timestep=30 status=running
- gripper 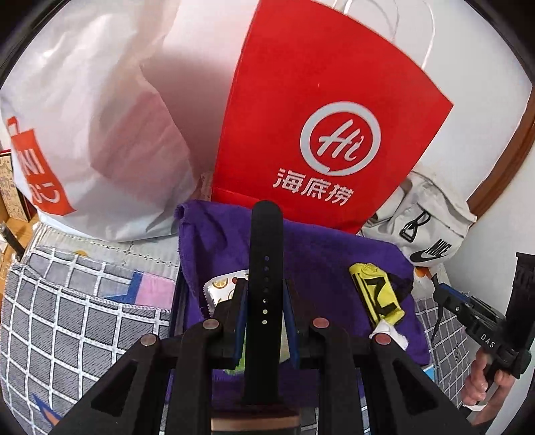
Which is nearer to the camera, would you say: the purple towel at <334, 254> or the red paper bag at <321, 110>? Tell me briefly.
Looks like the red paper bag.

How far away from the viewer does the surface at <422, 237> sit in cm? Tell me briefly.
Depth: 29 centimeters.

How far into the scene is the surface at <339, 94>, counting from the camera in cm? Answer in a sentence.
The surface at <339, 94> sits about 14 centimeters away.

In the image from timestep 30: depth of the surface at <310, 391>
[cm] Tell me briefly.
16 centimeters, roughly.

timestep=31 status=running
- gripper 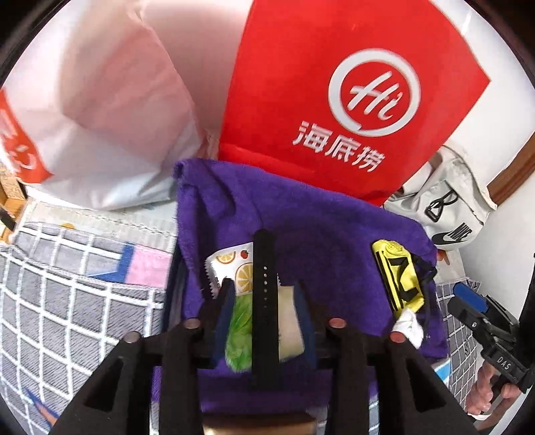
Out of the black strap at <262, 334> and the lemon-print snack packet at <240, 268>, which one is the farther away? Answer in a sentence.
It would be the lemon-print snack packet.

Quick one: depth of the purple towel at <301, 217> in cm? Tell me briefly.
Approximately 22 centimeters.

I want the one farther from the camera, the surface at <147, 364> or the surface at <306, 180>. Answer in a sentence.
The surface at <306, 180> sits farther back.

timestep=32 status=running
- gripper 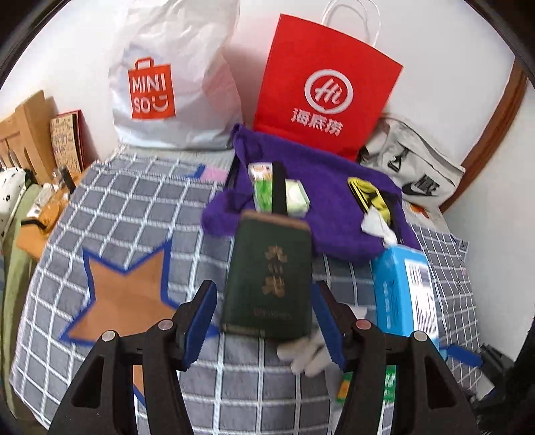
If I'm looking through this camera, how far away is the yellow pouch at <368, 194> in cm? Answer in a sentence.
That's 36 centimeters.

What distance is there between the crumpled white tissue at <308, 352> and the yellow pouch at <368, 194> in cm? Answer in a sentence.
It's about 31 centimeters.

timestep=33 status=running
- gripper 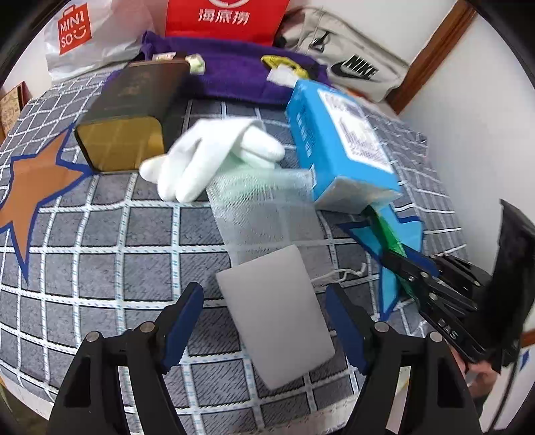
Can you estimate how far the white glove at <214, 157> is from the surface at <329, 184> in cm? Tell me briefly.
~9 centimeters

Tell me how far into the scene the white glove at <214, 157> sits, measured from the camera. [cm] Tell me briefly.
Roughly 14 centimeters from the viewpoint.

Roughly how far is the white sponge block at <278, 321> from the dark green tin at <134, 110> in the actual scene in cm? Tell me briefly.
About 17 centimeters.

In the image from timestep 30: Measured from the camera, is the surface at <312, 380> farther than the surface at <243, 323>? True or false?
True.

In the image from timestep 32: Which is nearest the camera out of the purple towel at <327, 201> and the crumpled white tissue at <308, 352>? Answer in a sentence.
The crumpled white tissue is closer.

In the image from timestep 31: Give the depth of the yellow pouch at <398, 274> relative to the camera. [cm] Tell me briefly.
22 centimeters, roughly.

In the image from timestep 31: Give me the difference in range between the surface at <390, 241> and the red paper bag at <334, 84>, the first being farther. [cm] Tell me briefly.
About 13 centimeters further away.

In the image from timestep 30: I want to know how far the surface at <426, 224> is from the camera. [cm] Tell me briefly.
27 centimeters or so.

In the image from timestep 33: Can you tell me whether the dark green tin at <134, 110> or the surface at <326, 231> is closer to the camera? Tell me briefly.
Looks like the dark green tin at <134, 110>.

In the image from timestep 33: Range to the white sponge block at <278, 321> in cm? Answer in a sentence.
It's roughly 11 centimeters from the lens.

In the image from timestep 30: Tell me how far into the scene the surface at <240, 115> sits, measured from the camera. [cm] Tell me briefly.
Depth: 16 centimeters.

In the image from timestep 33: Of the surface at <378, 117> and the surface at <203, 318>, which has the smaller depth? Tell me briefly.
Going with the surface at <203, 318>.

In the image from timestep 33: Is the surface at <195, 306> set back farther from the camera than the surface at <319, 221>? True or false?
False.

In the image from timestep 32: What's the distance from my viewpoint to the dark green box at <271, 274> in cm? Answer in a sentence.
Its depth is about 18 centimeters.

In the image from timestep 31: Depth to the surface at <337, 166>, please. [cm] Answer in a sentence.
I'd say 20 centimeters.

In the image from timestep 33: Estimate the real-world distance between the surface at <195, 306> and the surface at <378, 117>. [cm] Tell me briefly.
Roughly 50 centimeters in a straight line.

